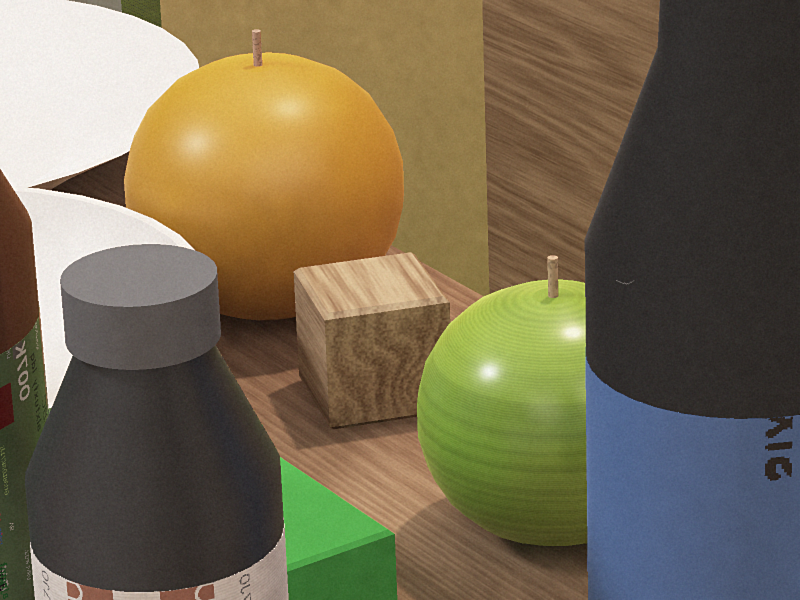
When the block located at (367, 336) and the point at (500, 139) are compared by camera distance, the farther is the point at (500, 139).
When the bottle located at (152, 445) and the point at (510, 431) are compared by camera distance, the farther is the point at (510, 431).
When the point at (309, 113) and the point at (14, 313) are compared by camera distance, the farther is the point at (309, 113).
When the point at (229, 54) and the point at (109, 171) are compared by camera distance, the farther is the point at (229, 54).
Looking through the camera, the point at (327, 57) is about 212.9 centimetres away.
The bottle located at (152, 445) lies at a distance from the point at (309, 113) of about 29.2 centimetres.
